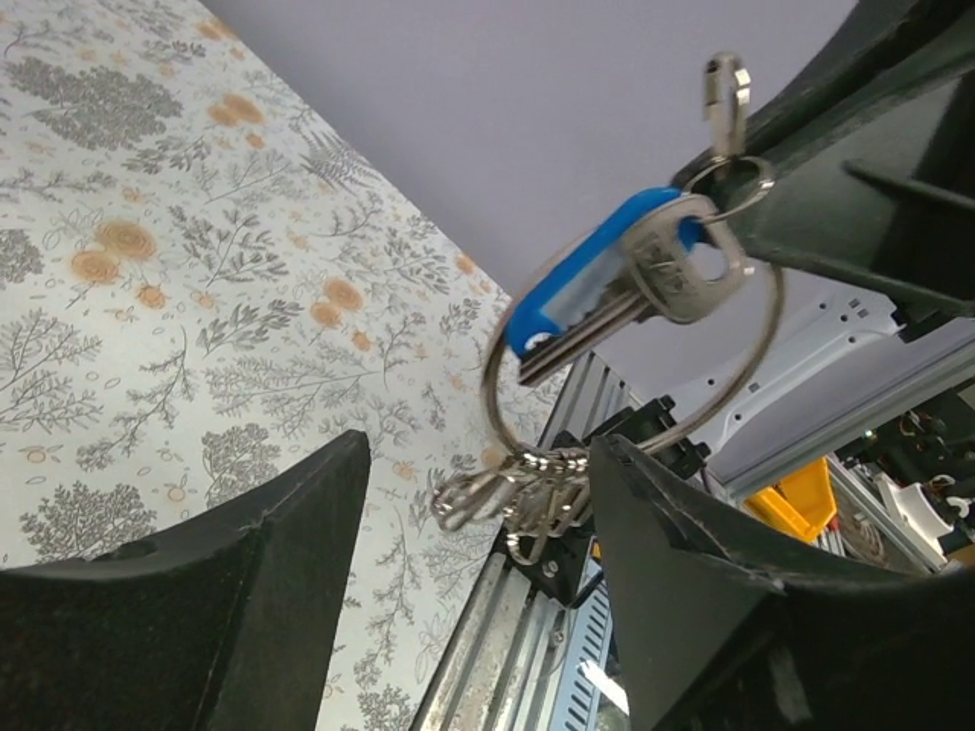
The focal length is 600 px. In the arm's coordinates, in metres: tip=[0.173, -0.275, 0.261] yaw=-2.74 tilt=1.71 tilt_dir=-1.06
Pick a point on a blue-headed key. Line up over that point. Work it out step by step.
Blue-headed key: at (631, 273)
Going straight down, the gripper lands at: (476, 447)
Error right in the picture ≈ -0.006 m (as if seen from straight overhead; perspective puts the point's pixel right of the landing spot)
Error up in the picture ≈ -0.001 m
Picture right, in the arm's axes = (cos(yaw), sin(yaw)) = (cos(-2.74), sin(-2.74)) = (-0.920, -0.391)
Picture up, in the arm's axes = (-sin(yaw), cos(yaw)) = (0.391, -0.920)
Move = error right * picture right + error up * picture up = -0.006 * (-0.920, -0.391) + (-0.001) * (0.391, -0.920) = (0.005, 0.003) m
Goal = tip + move = (0.173, -0.275) + (0.005, 0.003) = (0.178, -0.272) m
Length of the move = sqrt(0.005^2 + 0.003^2) = 0.006 m
Already lined up (within 0.02 m)? 0.006 < 0.02, so yes
